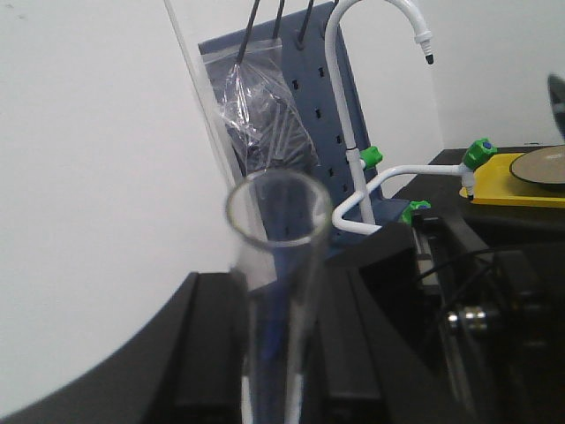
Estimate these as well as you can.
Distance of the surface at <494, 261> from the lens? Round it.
7 in
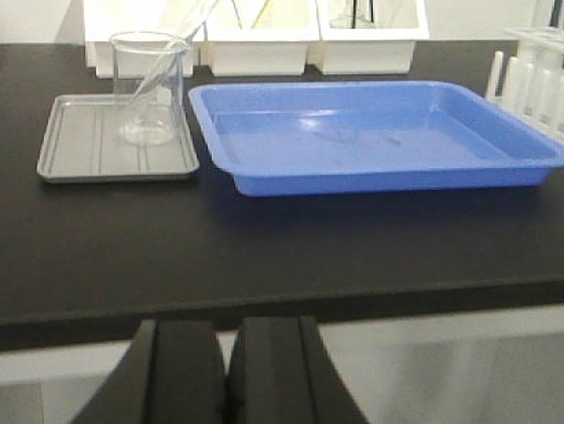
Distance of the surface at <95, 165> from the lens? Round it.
24 in
